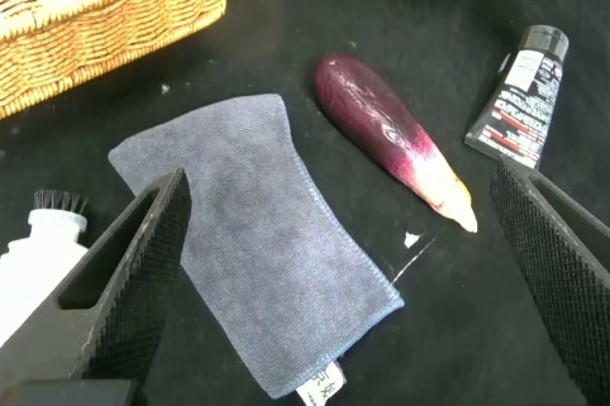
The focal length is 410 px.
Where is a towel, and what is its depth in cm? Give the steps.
Pixel: (252, 243)
Edges: (185, 114), (343, 353)
Size in the image = √((343 - 185)² + (353 - 114)²) = 287 px
Physical size ≈ 16.8 cm
Depth = focal length · physical size / size in the image = 410 · 16.8 / 287 = 24.0 cm
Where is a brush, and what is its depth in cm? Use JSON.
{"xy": [18, 295], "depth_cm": 18.8}
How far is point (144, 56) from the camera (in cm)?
28.2
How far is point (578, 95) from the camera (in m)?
0.414
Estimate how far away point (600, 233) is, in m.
0.088
